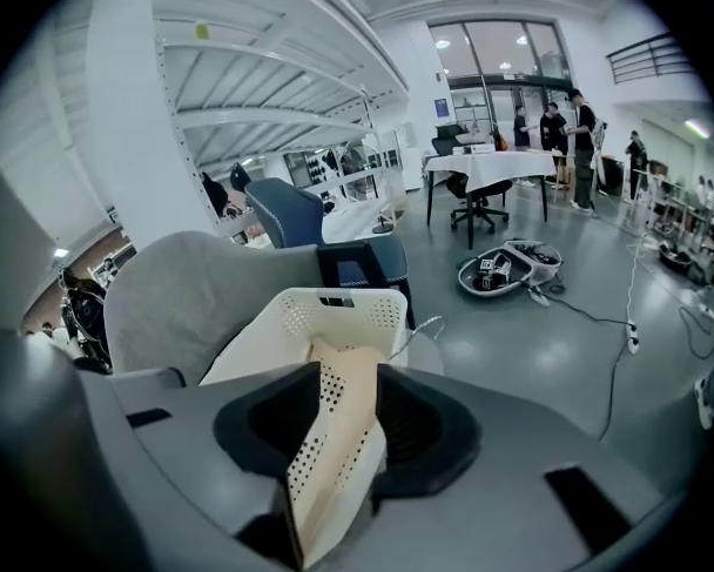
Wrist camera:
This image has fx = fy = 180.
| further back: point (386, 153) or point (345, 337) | Point (386, 153) |
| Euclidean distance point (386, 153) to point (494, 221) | 3.33 m |
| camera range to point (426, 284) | 1.15 m |
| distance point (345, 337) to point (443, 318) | 0.75 m |
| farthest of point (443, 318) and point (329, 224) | Point (329, 224) |
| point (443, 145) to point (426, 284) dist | 1.50 m |
